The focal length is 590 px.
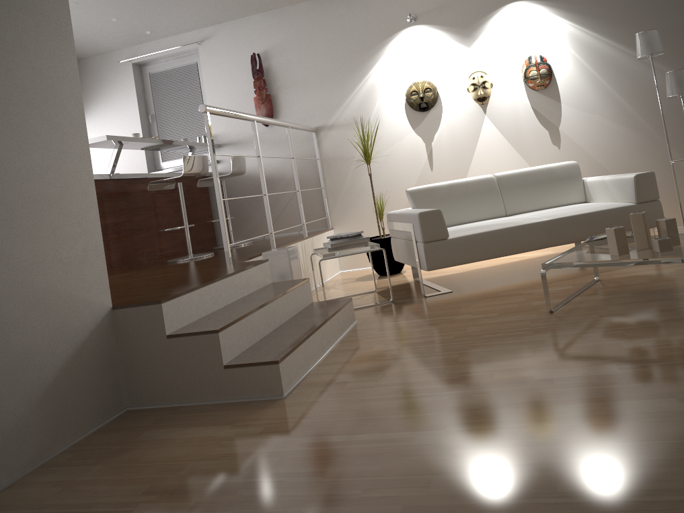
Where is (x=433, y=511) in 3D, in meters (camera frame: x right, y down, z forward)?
(0.22, 0.60, 1.52)

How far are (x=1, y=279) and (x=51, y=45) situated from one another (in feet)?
3.36

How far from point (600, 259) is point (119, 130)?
17.7 feet

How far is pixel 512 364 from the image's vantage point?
2.44m

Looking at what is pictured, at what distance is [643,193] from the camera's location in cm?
411

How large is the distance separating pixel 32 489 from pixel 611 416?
1.83 meters

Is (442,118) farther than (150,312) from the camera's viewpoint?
Yes

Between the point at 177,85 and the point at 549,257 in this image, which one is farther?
the point at 177,85

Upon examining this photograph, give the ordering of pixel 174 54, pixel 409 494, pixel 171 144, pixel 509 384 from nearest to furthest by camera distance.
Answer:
pixel 409 494, pixel 509 384, pixel 171 144, pixel 174 54

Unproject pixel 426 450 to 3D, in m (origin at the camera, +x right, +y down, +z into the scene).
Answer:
(0.25, 0.56, 1.84)

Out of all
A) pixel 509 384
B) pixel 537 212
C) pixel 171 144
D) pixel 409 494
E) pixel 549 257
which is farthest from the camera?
pixel 171 144

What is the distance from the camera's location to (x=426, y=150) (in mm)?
5653

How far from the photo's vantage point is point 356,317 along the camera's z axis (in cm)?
379

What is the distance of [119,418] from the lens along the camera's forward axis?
262cm

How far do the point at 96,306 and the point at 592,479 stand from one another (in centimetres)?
199

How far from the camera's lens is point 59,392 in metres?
2.36

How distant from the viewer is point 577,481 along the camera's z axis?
5.02 feet

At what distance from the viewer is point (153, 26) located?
19.0 feet

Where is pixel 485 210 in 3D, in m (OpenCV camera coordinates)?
(1.12, -0.36, 4.57)

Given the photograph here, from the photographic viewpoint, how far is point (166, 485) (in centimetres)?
191

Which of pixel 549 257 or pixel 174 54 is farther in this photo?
pixel 174 54

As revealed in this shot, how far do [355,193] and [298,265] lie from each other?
2008 mm

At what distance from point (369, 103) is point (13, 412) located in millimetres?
4362
